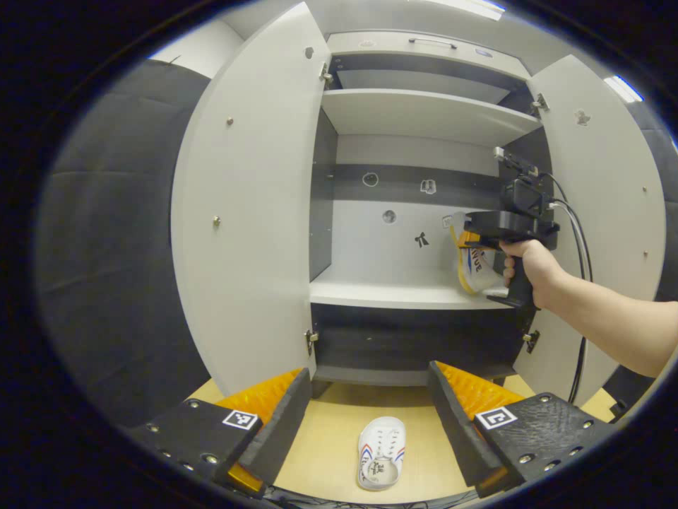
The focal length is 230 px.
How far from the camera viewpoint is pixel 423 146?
52.9 centimetres

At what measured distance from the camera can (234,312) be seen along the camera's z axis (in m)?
0.192

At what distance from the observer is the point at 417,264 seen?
0.594m

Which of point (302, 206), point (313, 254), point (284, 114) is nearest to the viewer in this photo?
point (284, 114)

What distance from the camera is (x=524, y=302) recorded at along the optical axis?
23.5 cm

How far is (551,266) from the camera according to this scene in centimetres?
18.9

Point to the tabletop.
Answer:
(320, 452)

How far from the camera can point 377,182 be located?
57.8 cm

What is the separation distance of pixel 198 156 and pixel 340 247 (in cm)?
52.0

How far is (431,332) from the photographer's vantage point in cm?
57.7

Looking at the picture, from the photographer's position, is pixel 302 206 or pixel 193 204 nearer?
pixel 193 204

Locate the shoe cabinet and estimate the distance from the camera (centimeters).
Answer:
(412, 113), 39.9 centimeters

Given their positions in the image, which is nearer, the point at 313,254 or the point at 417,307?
the point at 417,307

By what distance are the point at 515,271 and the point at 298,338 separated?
366 millimetres

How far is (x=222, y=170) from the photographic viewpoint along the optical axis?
6.30 inches

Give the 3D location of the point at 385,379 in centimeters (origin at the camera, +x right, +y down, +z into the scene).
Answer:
(9.1, 30.2, 40.4)

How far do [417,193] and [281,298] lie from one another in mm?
466

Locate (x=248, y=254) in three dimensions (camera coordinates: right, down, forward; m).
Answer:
(-0.093, -0.001, 0.219)

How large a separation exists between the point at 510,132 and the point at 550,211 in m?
0.255
